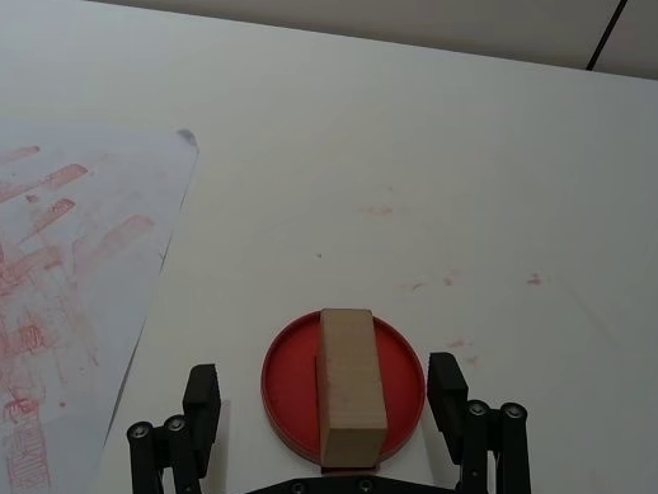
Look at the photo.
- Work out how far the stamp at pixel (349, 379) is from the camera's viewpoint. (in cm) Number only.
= 17.5
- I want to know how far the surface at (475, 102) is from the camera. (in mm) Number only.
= 345
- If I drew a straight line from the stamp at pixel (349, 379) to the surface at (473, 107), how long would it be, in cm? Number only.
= 23.5
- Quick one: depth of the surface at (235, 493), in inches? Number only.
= 7.1
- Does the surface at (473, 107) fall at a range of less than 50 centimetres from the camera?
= yes
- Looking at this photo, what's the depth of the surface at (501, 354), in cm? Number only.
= 22.6
